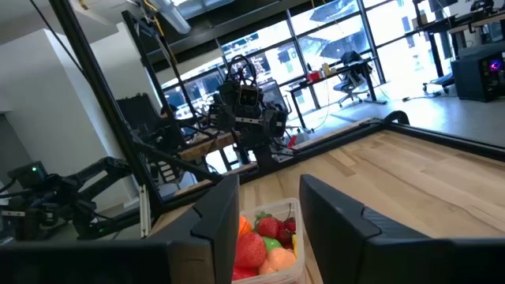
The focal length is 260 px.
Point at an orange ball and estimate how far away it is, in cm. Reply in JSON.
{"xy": [281, 259], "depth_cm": 31.8}
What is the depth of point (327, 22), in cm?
424.3
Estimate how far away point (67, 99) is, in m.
3.59
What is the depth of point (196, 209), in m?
0.07
